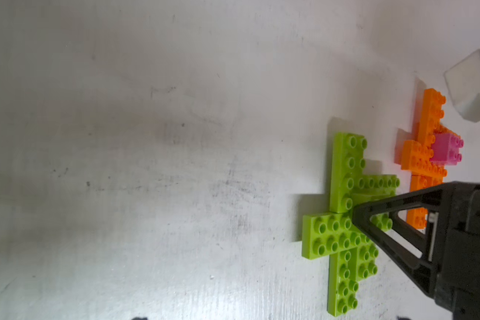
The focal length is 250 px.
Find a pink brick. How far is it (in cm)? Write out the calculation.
Location: (446, 149)
Endpoints: (431, 148), (459, 150)
Size in pixels = sqrt((459 - 431)**2 + (150 - 148)**2) = 28 px
True size ~ 3.4 cm
Depth = focal length * true size / size in pixels = 250 * 3.4 / 28 = 30.4 cm
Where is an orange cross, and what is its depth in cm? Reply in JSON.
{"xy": [424, 154], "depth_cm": 28.6}
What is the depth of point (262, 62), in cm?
17.4
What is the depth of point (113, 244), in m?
0.13
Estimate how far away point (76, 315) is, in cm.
12.4
